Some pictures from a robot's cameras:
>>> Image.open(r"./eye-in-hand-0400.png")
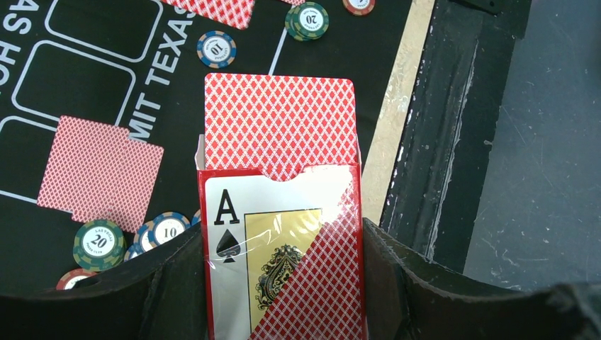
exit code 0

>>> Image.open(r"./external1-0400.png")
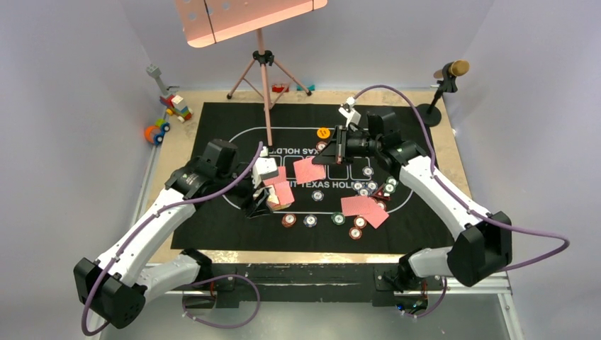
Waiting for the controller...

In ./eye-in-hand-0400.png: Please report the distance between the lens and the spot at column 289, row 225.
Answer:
118 mm.
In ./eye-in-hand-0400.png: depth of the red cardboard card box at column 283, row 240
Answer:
117 mm.
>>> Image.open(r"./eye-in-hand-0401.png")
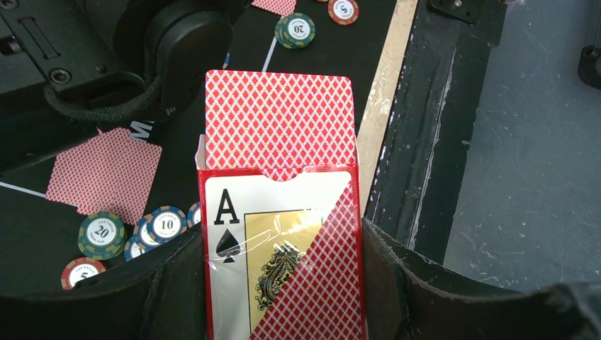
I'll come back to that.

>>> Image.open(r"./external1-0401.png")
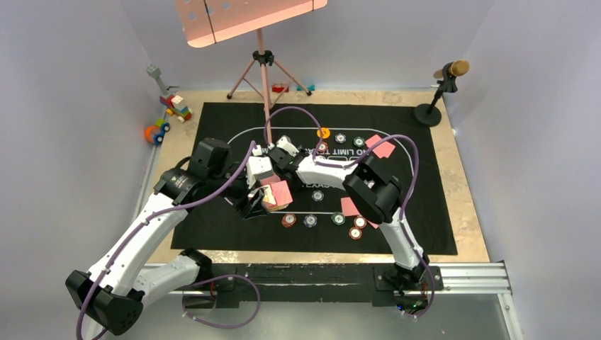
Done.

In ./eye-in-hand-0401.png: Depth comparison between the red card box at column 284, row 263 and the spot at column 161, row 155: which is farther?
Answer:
The spot at column 161, row 155.
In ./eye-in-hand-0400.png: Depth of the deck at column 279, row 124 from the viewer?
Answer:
123 mm.
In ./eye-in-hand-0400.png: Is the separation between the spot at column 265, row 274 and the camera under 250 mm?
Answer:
Yes.
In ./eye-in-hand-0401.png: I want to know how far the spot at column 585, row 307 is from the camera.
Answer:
32 mm.
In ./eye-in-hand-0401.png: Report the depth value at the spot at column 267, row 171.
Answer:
120 mm.
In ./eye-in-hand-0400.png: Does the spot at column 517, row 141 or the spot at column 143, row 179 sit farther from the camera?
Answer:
The spot at column 517, row 141.
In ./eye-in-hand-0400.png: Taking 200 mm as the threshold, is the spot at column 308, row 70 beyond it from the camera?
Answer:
Yes.
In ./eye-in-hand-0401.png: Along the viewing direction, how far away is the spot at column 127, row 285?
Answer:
65 mm.
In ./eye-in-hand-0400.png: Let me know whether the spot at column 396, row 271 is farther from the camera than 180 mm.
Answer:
No.
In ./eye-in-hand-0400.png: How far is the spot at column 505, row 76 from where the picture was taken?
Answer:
377 mm.
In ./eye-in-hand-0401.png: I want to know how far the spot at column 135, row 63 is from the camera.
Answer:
137 mm.
